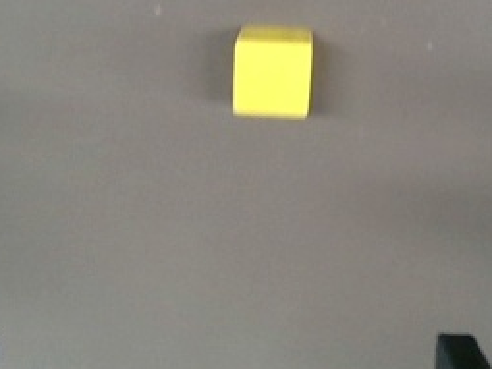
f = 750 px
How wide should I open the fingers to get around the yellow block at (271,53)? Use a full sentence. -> A gripper closing on the yellow block at (271,53) needs an opening of about 5.0 cm.
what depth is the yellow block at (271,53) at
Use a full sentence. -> The yellow block at (271,53) appears at a camera distance of 48.1 cm.
